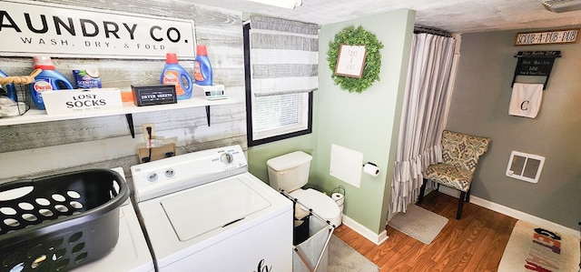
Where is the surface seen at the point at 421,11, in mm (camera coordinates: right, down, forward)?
(913, -866, 1669)

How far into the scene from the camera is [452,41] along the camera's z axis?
2383mm

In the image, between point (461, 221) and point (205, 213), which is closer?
point (205, 213)

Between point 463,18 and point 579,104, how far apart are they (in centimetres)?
141

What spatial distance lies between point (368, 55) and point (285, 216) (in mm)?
1369

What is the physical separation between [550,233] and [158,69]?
3.75 meters

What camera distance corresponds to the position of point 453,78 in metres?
2.82

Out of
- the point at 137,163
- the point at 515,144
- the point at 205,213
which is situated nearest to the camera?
the point at 205,213

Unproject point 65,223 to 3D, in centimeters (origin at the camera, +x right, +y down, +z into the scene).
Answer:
(-67, 26, 71)

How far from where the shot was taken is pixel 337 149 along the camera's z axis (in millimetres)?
2389

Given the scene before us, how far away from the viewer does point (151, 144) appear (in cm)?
150

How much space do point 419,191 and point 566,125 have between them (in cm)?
142

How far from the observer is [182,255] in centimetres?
96

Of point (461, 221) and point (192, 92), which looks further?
point (461, 221)

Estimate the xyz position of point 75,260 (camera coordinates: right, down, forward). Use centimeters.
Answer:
(-72, 42, 80)

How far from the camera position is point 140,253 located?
3.04 feet

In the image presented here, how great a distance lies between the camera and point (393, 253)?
7.00 feet

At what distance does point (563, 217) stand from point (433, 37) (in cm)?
223

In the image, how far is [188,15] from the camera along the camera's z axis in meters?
1.49

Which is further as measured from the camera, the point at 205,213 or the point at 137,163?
the point at 137,163

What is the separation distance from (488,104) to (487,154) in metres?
0.57

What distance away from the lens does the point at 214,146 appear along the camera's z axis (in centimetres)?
179

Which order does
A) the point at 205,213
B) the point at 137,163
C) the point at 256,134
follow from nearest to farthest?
the point at 205,213, the point at 137,163, the point at 256,134
